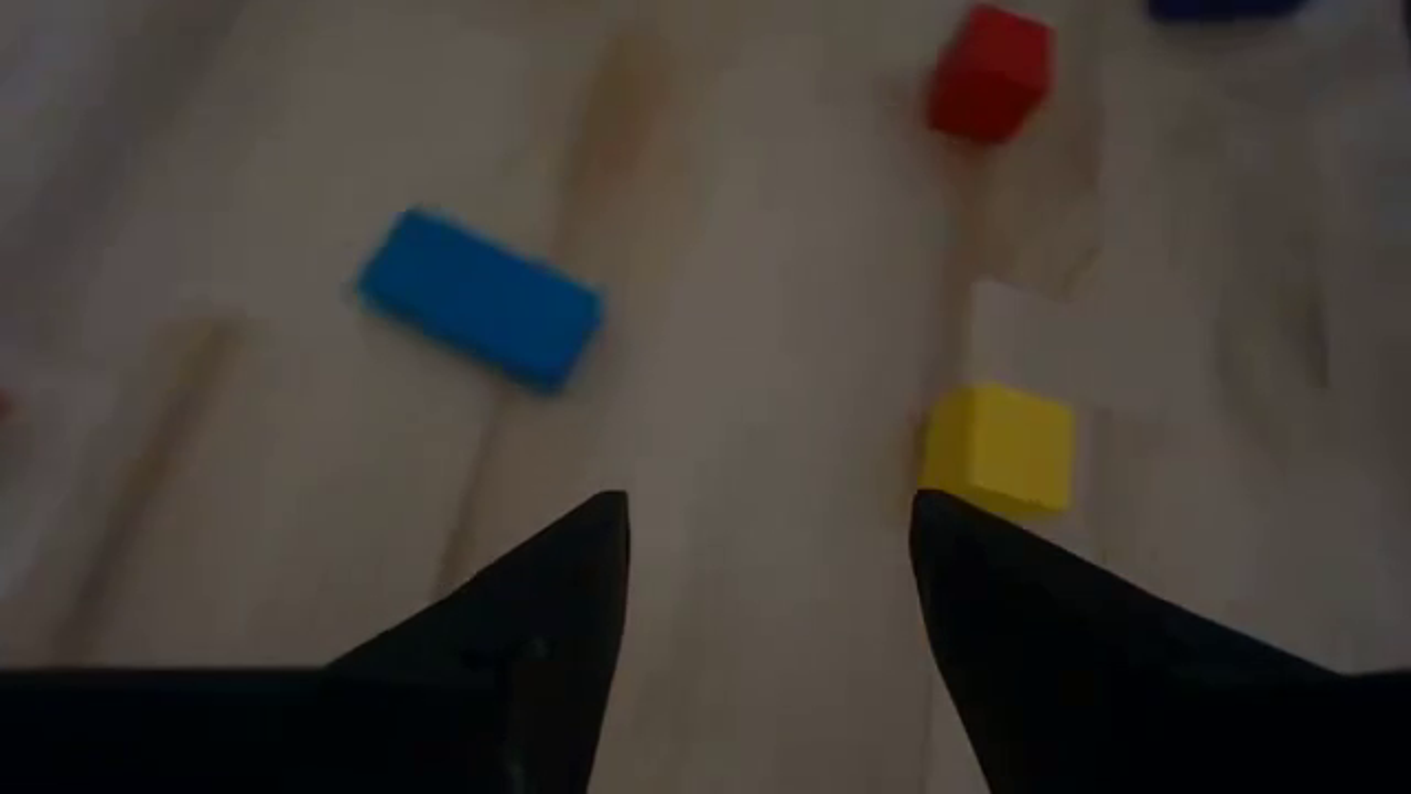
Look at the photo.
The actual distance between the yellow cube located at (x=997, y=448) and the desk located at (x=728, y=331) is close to 8.5 cm.
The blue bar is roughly 3.2 cm across.
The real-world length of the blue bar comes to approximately 6.3 cm.
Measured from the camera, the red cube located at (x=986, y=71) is 23.3 cm away.
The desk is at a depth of 22.2 cm.
